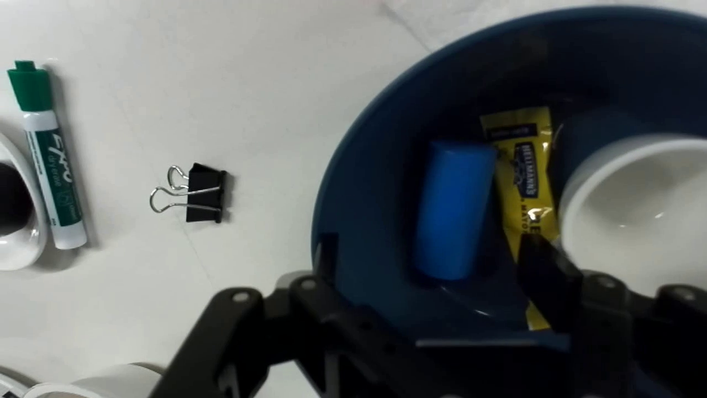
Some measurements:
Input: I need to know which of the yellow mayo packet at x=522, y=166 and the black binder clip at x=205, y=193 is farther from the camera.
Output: The black binder clip
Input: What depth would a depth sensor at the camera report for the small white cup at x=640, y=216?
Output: ~18.3 centimeters
